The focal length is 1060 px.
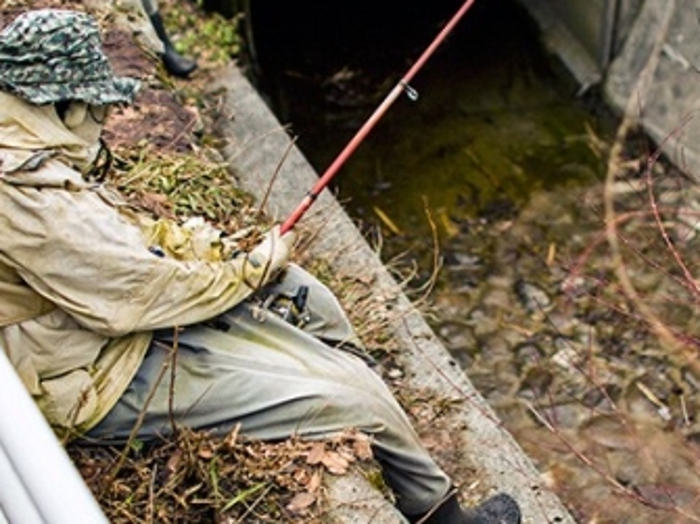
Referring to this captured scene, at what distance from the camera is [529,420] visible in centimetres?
610

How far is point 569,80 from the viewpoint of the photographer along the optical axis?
31.2 feet

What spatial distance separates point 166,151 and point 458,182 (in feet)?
12.0

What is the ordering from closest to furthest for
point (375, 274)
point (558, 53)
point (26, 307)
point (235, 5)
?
point (26, 307) → point (375, 274) → point (235, 5) → point (558, 53)

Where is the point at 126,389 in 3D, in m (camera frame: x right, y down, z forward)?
(-0.62, 0.35, 3.12)

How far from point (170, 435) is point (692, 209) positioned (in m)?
5.39

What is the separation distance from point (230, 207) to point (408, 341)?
97 centimetres

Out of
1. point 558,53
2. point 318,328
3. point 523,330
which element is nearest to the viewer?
point 318,328

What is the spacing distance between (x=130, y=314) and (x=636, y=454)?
3.69 m

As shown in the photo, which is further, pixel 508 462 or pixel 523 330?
pixel 523 330

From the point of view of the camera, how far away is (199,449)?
3.25 m

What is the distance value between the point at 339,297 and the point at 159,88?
1513mm

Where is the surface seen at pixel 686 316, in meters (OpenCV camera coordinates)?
(2.17, 0.35, 6.68)

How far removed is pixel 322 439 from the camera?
3345mm

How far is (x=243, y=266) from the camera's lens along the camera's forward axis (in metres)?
3.25

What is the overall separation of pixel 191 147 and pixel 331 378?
1.97 meters

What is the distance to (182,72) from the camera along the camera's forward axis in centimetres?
622

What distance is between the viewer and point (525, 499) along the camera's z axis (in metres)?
4.09

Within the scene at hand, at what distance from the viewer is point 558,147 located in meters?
8.65

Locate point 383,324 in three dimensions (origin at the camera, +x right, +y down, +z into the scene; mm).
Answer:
(154, 270, 4674)

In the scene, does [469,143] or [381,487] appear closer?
[381,487]

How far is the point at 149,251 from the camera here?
9.97ft

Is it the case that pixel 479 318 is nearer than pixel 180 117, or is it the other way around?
pixel 180 117
